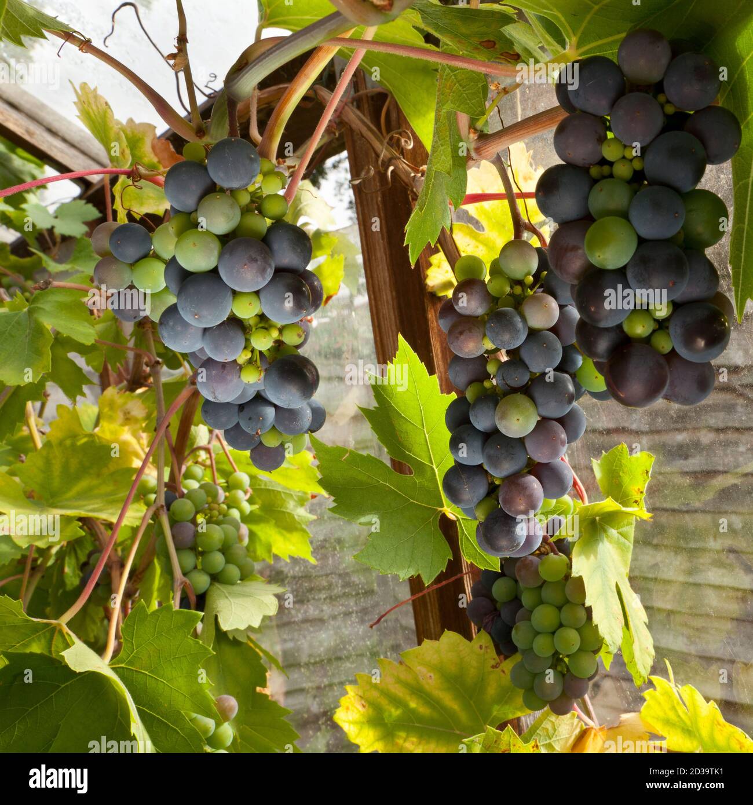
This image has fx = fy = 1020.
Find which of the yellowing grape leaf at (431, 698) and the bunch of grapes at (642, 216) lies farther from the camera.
the yellowing grape leaf
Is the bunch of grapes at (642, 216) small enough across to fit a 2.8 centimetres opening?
no
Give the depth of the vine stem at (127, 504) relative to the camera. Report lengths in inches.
20.7 inches
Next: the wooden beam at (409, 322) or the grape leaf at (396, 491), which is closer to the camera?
the grape leaf
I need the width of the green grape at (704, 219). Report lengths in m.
0.021 metres
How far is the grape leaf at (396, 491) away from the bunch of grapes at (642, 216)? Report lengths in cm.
20.1 centimetres
